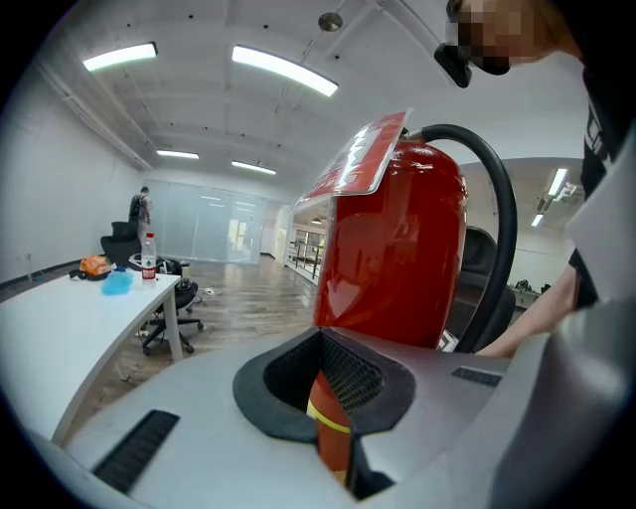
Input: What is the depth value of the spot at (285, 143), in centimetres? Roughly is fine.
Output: Estimated at 376 cm.
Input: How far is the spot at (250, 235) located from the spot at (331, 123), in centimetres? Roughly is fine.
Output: It comes to 419 cm.
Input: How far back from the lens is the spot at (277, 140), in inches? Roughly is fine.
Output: About 144 in.
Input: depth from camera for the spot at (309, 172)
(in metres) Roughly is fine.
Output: Maybe 4.85 m.
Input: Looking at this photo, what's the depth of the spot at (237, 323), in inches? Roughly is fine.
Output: It's 61 in away.
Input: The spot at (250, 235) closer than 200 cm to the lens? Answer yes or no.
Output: No
